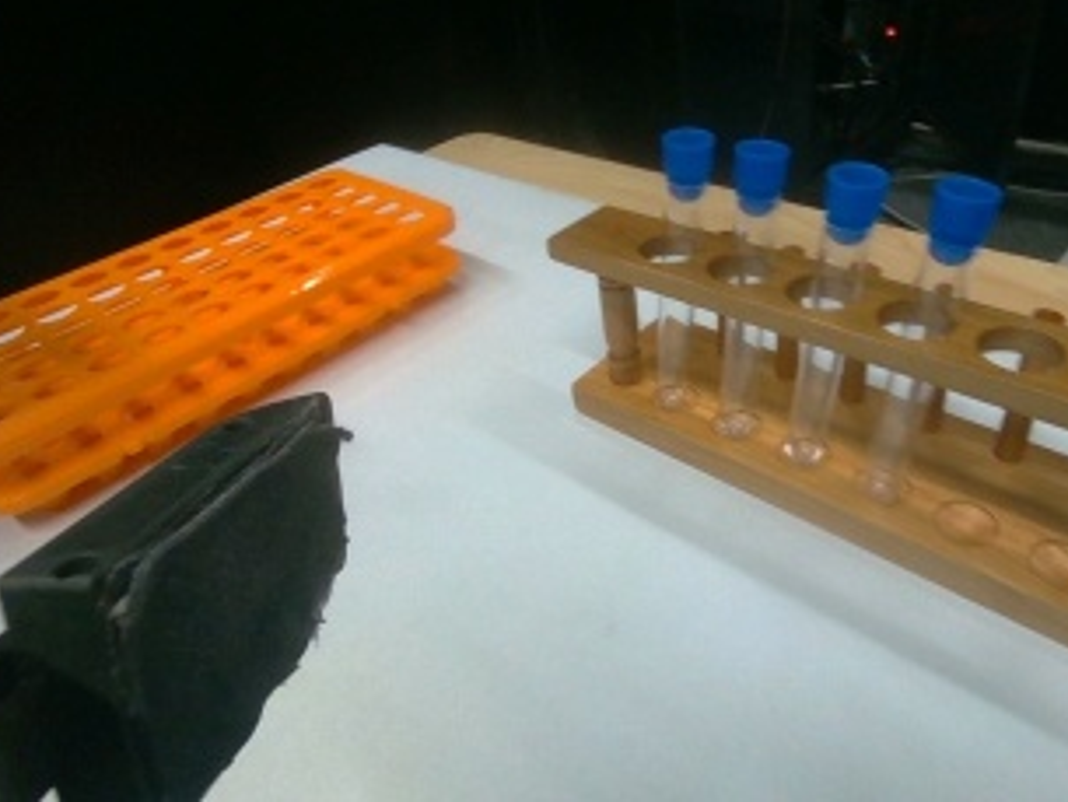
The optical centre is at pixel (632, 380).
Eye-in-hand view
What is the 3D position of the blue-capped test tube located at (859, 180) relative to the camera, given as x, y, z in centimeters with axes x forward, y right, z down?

(21.5, 6.4, -5.7)

